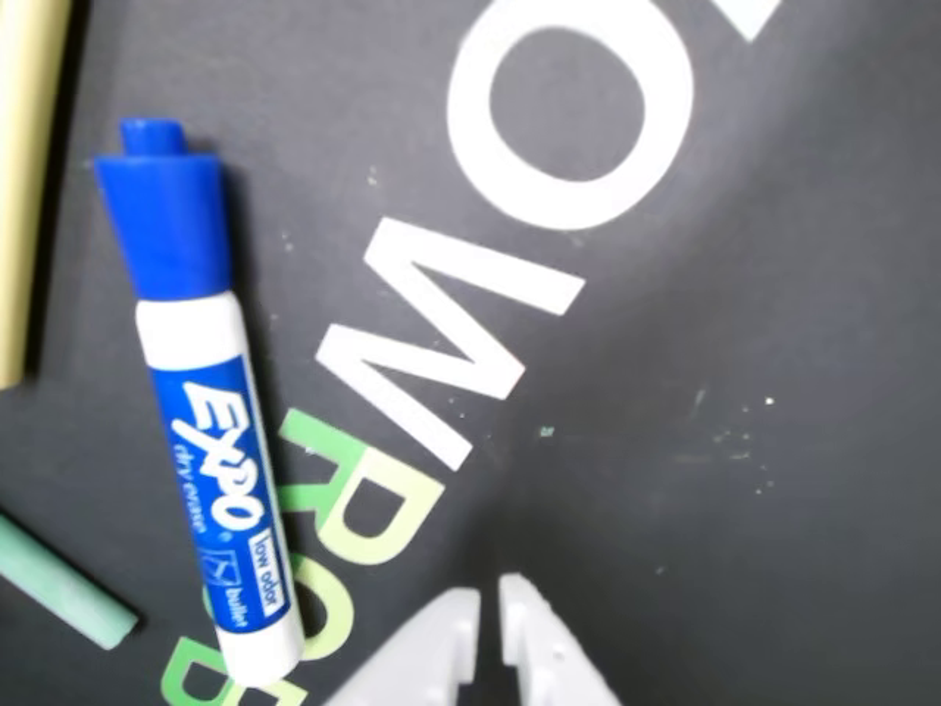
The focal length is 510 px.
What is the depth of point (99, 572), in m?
0.13
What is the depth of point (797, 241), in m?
0.09
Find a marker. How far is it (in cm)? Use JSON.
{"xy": [162, 190], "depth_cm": 8.0}
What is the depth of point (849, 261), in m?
0.09
